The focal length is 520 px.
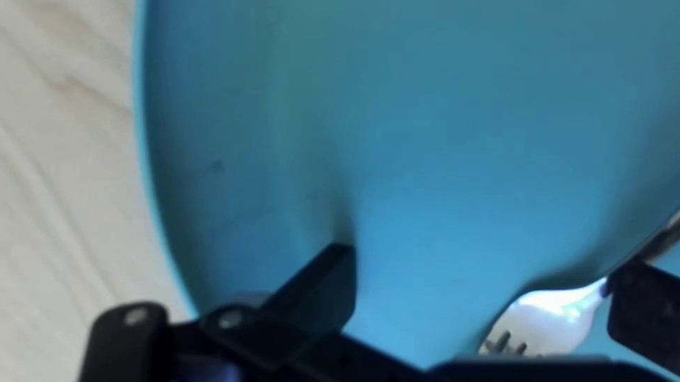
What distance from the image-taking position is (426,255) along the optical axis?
0.148 m

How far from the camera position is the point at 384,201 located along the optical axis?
5.67 inches

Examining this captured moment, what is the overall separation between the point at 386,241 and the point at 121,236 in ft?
0.244

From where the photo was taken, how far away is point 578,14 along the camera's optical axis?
0.415 feet

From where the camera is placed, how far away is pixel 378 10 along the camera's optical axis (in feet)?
0.423

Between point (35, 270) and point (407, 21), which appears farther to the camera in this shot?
point (35, 270)

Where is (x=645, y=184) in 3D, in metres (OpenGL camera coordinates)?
(0.085, 0.002, -0.138)

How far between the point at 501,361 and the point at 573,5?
8.9cm

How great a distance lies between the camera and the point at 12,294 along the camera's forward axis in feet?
0.509

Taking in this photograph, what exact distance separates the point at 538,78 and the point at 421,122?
0.106 ft

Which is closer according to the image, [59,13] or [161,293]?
[59,13]

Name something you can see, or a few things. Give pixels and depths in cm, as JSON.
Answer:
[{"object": "green plate", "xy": [453, 139], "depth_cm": 13.8}]

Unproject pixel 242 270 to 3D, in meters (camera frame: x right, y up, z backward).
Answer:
(-0.027, -0.023, -0.149)

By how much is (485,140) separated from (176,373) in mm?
93

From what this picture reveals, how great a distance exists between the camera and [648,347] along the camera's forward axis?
0.132m

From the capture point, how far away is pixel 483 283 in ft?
0.492

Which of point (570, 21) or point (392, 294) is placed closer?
point (570, 21)

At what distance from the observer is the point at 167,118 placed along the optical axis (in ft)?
0.445
